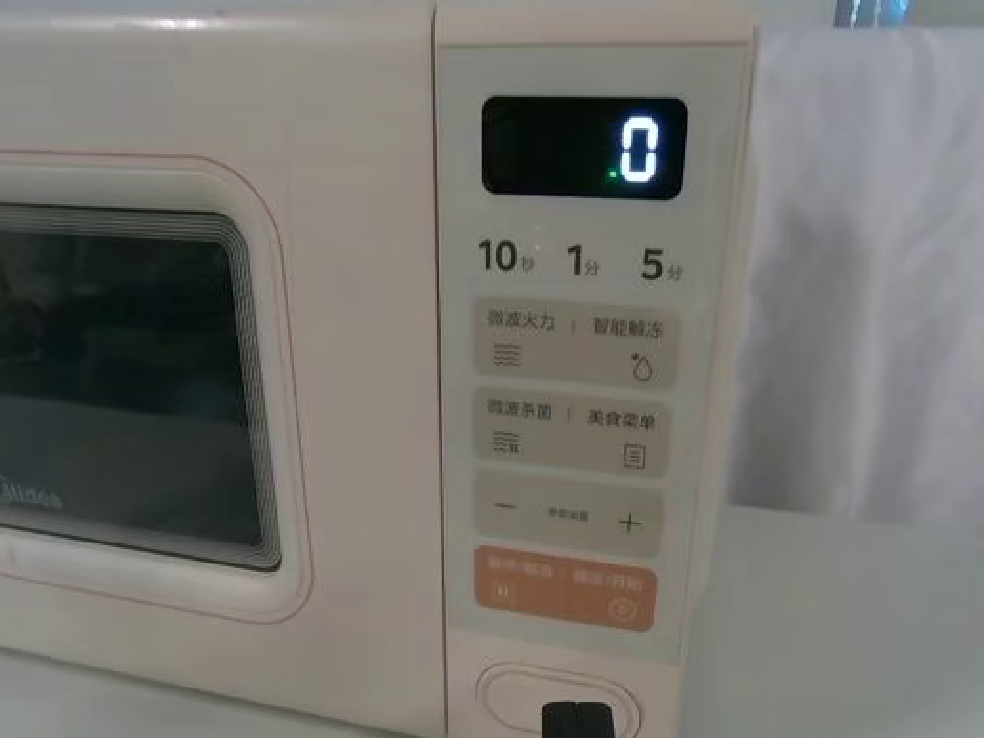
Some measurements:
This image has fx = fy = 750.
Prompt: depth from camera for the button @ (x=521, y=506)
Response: about 230 mm

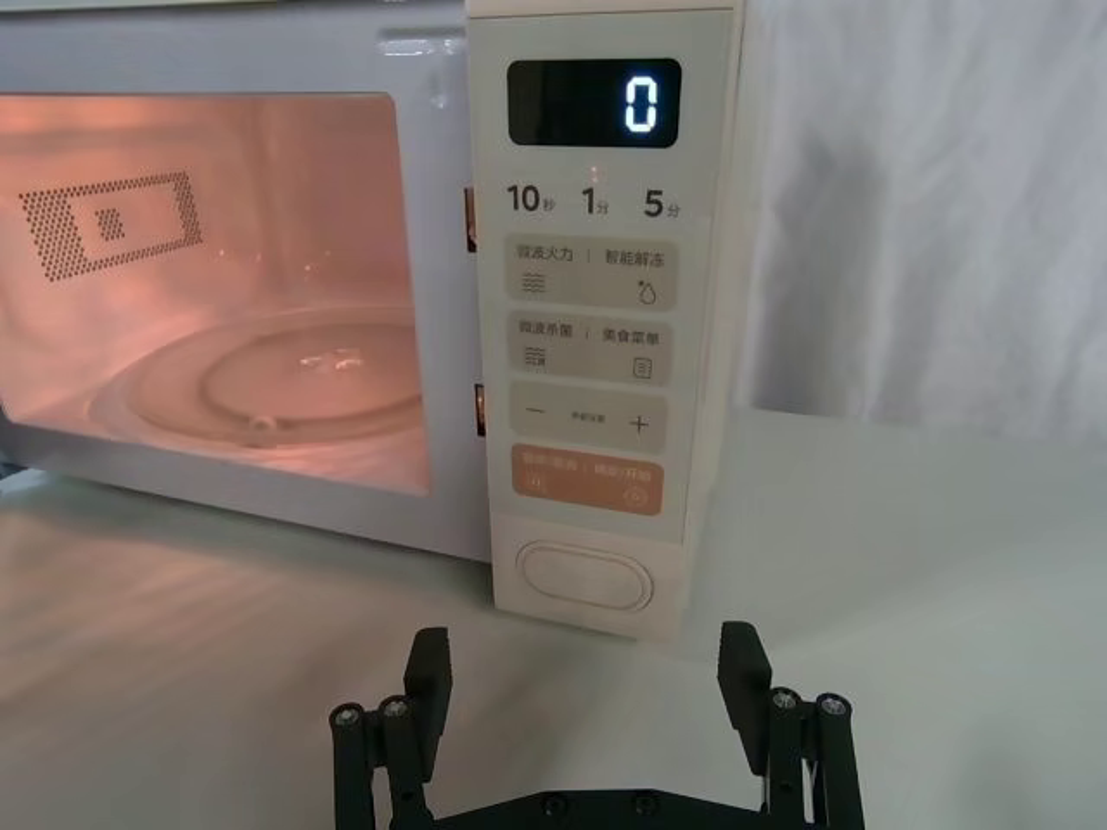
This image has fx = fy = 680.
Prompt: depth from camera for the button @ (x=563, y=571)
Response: about 279 mm

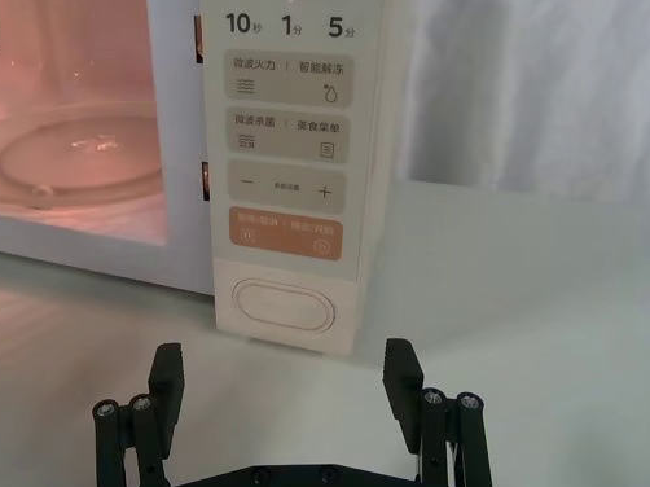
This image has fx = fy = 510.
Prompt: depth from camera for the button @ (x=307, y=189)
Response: about 242 mm

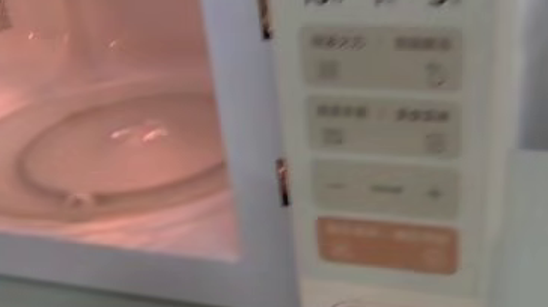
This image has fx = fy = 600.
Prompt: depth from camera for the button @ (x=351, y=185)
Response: about 231 mm

